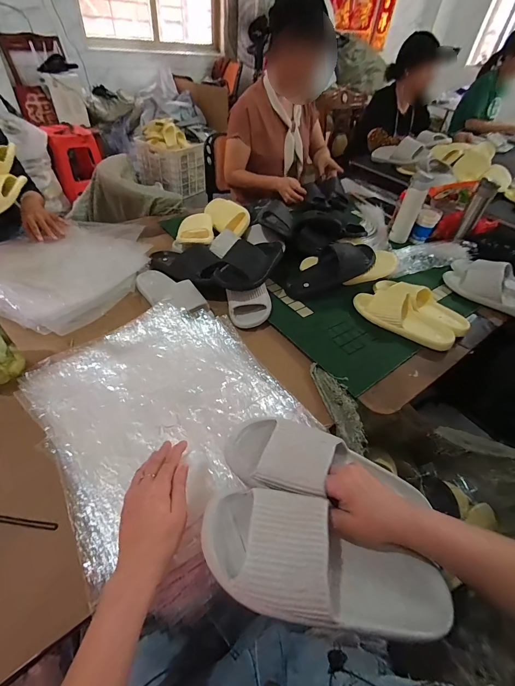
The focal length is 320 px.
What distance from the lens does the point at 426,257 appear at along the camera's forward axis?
3.441 ft

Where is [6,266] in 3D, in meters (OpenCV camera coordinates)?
(-0.633, -0.194, 0.800)

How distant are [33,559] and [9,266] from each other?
69.5 centimetres

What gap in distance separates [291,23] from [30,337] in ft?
4.686

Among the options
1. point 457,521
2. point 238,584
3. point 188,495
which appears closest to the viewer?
point 238,584

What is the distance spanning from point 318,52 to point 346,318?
3.713 feet

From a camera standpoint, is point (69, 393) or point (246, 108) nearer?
point (69, 393)

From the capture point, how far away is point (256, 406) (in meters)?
0.554

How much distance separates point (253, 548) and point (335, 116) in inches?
95.33

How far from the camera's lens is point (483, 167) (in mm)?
1314

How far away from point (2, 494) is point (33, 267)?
0.555 metres

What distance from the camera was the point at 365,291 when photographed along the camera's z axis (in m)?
0.870

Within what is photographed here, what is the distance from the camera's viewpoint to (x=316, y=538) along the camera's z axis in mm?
333

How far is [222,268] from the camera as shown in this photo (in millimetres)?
761

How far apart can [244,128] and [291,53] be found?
1.117 ft

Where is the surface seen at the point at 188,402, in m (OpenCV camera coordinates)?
(-0.122, 0.105, 0.558)

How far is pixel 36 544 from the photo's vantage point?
0.437 meters

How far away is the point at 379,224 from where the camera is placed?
1.216 meters

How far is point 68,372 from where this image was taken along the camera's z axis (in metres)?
0.567

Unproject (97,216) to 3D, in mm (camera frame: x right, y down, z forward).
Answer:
(-663, -527, 1315)

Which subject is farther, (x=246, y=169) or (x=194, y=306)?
(x=246, y=169)

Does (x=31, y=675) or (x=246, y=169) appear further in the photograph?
(x=246, y=169)

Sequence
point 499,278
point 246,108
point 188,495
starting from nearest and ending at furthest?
1. point 188,495
2. point 499,278
3. point 246,108
